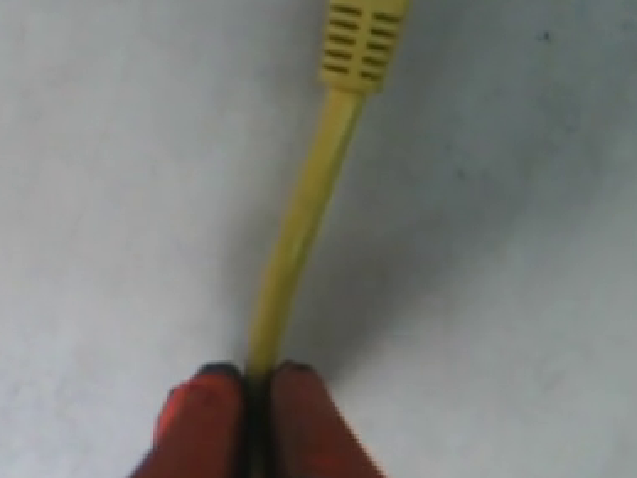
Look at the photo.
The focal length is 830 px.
Between the surface at <46, 342> and the surface at <182, 381>, the distance is 23 mm.
Between the surface at <327, 409> and the surface at <189, 350>, the distance is 39 mm.
Between the surface at <51, 71> and the surface at <540, 12>, the distance is 74 mm.
